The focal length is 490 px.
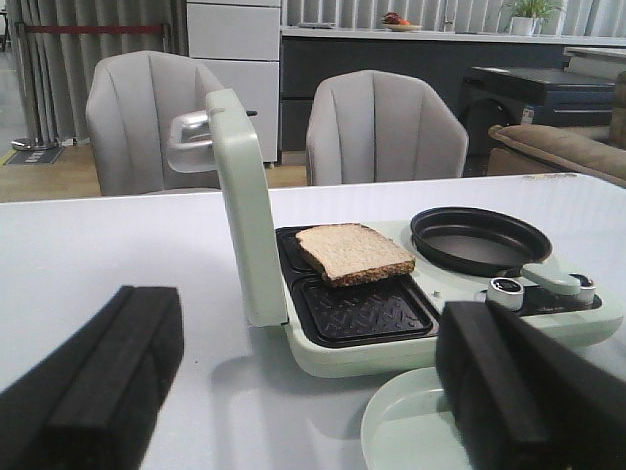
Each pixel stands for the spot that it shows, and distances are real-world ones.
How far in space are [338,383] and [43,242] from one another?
488 millimetres

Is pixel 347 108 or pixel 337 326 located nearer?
pixel 337 326

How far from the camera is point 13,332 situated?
519mm

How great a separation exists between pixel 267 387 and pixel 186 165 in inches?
8.66

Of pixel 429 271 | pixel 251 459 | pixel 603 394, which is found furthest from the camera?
pixel 429 271

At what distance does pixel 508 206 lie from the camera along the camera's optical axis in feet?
2.993

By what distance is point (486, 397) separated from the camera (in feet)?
0.277

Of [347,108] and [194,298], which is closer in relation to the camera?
[194,298]

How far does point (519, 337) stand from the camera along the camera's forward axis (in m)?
0.089

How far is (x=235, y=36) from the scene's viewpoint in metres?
3.059

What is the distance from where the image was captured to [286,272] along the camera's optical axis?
0.536 metres

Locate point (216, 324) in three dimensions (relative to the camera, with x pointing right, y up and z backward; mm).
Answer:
(-105, -98, -542)

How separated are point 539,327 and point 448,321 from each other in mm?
409

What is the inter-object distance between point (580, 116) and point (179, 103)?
63.93 inches

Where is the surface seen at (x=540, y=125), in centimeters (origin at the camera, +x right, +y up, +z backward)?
(86.6, 41.8, -186.4)

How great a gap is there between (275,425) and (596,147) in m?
1.573

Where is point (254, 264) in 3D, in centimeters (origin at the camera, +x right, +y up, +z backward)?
(-4.3, -2.1, -35.8)

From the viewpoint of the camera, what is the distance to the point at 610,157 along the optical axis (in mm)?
1527

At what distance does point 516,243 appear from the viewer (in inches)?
24.88

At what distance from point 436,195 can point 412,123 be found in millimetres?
555

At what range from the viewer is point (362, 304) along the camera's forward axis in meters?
0.494

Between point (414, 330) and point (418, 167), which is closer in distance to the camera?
point (414, 330)

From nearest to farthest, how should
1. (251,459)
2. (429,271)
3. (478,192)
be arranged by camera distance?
(251,459) < (429,271) < (478,192)
